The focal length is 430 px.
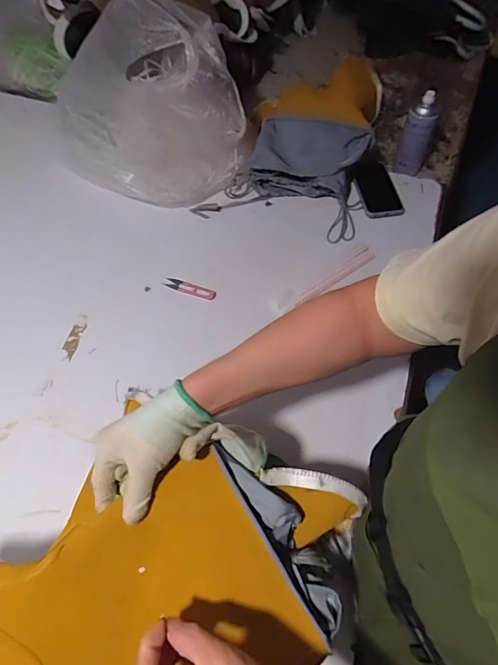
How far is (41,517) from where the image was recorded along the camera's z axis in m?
0.60

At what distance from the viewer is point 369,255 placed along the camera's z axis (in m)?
0.82

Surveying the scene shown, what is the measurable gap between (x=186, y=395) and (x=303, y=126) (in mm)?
626

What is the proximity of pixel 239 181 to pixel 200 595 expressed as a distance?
763 mm

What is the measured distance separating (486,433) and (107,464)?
31.0 cm

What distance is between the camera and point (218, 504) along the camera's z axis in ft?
1.34

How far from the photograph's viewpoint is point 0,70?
1.14 metres

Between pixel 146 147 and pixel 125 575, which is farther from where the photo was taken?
pixel 146 147

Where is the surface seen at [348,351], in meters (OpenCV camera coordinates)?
(0.096, 0.018, 0.409)

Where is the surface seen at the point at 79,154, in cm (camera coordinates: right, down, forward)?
(-34.5, -36.2, 86.6)

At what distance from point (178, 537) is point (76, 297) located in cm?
52.2

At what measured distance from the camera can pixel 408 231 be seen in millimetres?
874

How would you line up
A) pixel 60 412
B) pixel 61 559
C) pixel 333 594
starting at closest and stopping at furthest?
pixel 61 559
pixel 333 594
pixel 60 412

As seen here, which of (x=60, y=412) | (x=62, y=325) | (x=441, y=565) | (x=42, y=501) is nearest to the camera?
(x=441, y=565)

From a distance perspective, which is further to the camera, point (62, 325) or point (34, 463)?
point (62, 325)

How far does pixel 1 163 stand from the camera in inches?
36.83

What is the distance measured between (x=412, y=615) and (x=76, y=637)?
29.0 cm

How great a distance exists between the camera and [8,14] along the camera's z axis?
115.2 cm

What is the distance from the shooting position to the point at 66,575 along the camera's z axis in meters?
0.37

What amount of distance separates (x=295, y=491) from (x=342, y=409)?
0.24 meters

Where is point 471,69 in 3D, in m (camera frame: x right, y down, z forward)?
(0.647, -0.764, 1.236)

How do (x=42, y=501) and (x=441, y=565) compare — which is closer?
(x=441, y=565)

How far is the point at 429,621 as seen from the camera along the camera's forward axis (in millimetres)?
331
